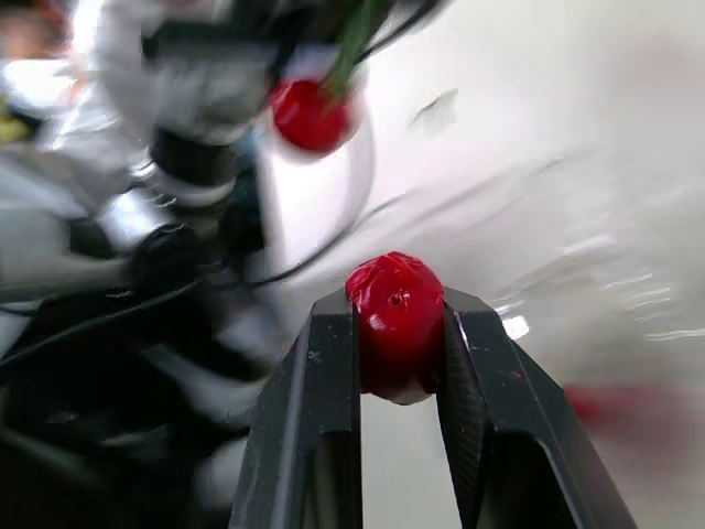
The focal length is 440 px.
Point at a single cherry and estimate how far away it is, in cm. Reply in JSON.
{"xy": [394, 326], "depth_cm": 7.7}
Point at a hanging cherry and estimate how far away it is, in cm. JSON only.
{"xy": [312, 114], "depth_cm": 16.3}
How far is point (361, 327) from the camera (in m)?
0.079
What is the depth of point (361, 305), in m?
0.080
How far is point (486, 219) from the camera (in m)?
0.342
